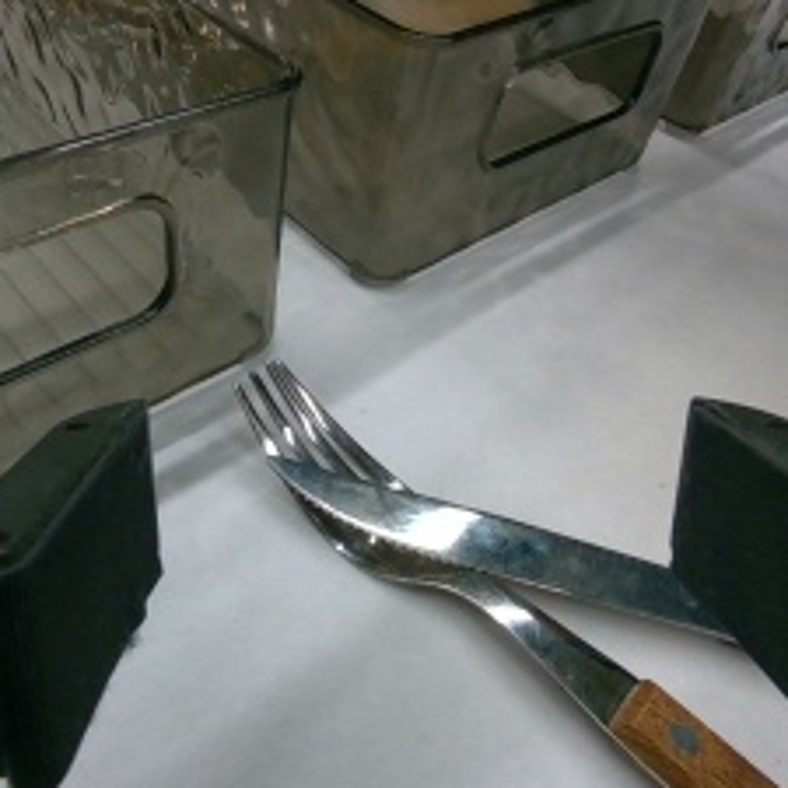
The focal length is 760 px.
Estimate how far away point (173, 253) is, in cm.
15.9
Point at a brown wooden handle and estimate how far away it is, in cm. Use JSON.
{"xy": [705, 772], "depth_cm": 13.4}
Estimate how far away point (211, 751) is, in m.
0.137
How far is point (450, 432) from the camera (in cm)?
19.7
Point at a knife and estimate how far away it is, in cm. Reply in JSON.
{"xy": [485, 541], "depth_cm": 16.7}
